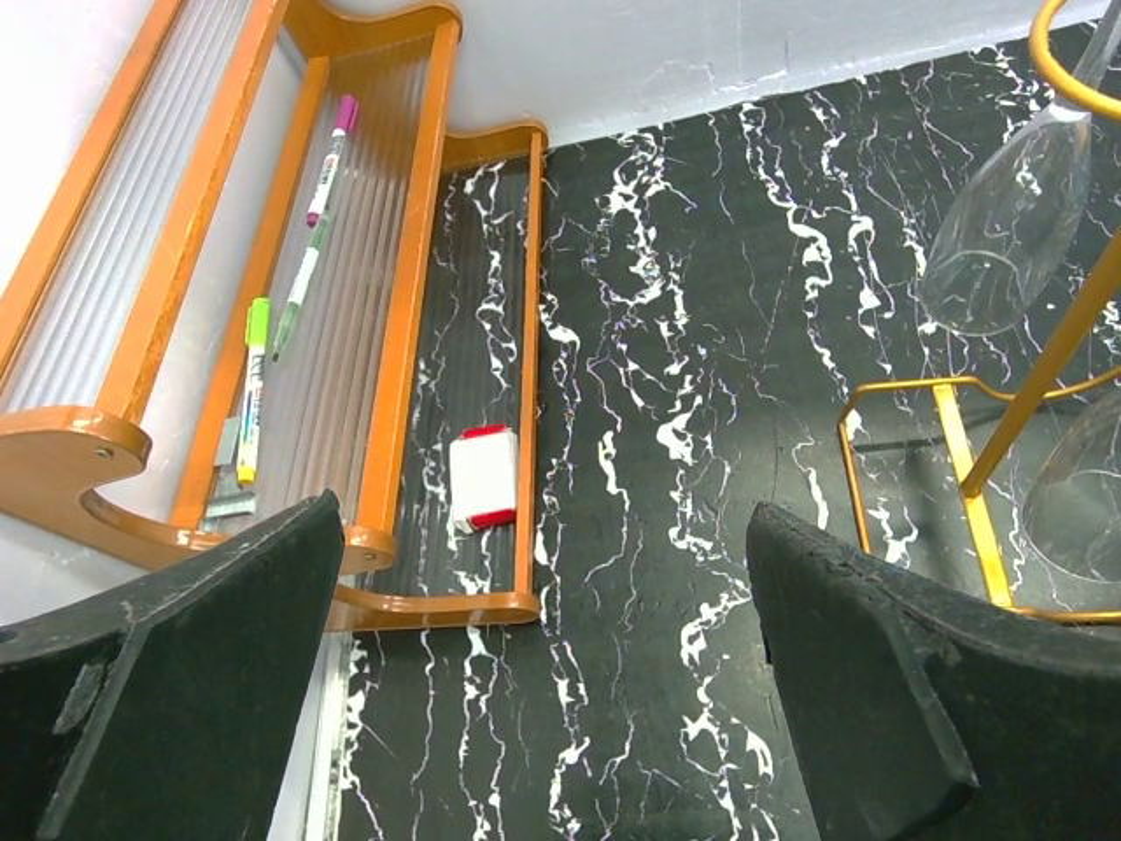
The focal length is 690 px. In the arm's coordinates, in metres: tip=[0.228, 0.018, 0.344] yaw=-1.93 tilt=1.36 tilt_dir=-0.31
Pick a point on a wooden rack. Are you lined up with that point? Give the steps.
Wooden rack: at (60, 451)
Spot straight below the gripper: (660, 692)
Error right in the picture: about -0.199 m
Error up in the picture: about 0.057 m
Picture right, in the arm's axes = (cos(yaw), sin(yaw)) = (cos(-1.93), sin(-1.93)) = (-0.352, -0.936)
Picture up, in the arm's axes = (-sin(yaw), cos(yaw)) = (0.936, -0.352)
Move = error right * picture right + error up * picture up = -0.199 * (-0.352, -0.936) + 0.057 * (0.936, -0.352) = (0.123, 0.166) m
Target = tip + move = (0.228, 0.018) + (0.123, 0.166) = (0.351, 0.184) m
Length of the move = sqrt(0.123^2 + 0.166^2) = 0.207 m
Lined up (within 0.02 m)? 0.207 >= 0.02, so no
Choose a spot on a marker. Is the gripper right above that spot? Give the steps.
Marker: at (258, 314)
Spot straight below the gripper: (660, 692)
Error right in the picture: about -0.242 m
Error up in the picture: about 0.226 m
Picture right, in the arm's axes = (cos(yaw), sin(yaw)) = (cos(-1.93), sin(-1.93)) = (-0.352, -0.936)
Picture up, in the arm's axes = (-sin(yaw), cos(yaw)) = (0.936, -0.352)
Move = error right * picture right + error up * picture up = -0.242 * (-0.352, -0.936) + 0.226 * (0.936, -0.352) = (0.297, 0.147) m
Target = tip + move = (0.228, 0.018) + (0.297, 0.147) = (0.525, 0.165) m
Length of the move = sqrt(0.297^2 + 0.147^2) = 0.331 m
Lined up (within 0.02 m)? 0.331 >= 0.02, so no
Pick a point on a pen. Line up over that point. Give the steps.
Pen: at (309, 261)
Spot straight below the gripper: (660, 692)
Error right in the picture: about -0.213 m
Error up in the picture: about 0.268 m
Picture right, in the arm's axes = (cos(yaw), sin(yaw)) = (cos(-1.93), sin(-1.93)) = (-0.352, -0.936)
Picture up, in the arm's axes = (-sin(yaw), cos(yaw)) = (0.936, -0.352)
Move = error right * picture right + error up * picture up = -0.213 * (-0.352, -0.936) + 0.268 * (0.936, -0.352) = (0.326, 0.105) m
Target = tip + move = (0.228, 0.018) + (0.326, 0.105) = (0.554, 0.123) m
Length of the move = sqrt(0.326^2 + 0.105^2) = 0.342 m
Lined up to begin with (within 0.02 m)? 0.342 >= 0.02, so no
